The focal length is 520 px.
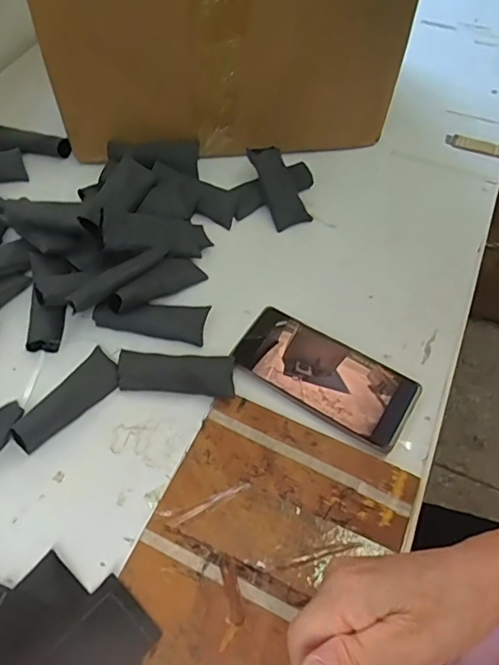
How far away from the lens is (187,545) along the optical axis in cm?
38.9

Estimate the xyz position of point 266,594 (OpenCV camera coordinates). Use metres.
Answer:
(0.012, 0.185, 0.374)

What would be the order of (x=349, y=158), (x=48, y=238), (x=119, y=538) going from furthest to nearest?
1. (x=349, y=158)
2. (x=48, y=238)
3. (x=119, y=538)

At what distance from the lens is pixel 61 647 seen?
346 mm

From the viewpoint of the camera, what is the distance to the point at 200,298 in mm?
522

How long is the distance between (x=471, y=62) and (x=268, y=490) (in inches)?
29.95

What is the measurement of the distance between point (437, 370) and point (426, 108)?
0.40m

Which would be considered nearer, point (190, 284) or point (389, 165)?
point (190, 284)

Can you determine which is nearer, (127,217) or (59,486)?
(59,486)

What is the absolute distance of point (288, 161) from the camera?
606 mm

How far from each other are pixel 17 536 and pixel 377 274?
419 millimetres

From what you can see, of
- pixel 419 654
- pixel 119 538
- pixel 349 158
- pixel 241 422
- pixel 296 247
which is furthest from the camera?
pixel 349 158

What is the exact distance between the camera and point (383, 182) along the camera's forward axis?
0.63 meters

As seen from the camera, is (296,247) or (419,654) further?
(296,247)

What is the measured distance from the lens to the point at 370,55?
635 mm

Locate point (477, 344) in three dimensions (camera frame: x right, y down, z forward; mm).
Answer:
(594, 30, 1387)

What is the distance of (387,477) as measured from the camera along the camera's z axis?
0.43 meters

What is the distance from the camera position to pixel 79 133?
594 millimetres

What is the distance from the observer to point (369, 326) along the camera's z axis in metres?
0.51

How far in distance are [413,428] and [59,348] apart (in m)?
0.33

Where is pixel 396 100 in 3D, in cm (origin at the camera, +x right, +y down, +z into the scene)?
(19.2, -30.2, 68.2)

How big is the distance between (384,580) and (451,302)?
1.177 ft

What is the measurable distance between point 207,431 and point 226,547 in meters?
0.09
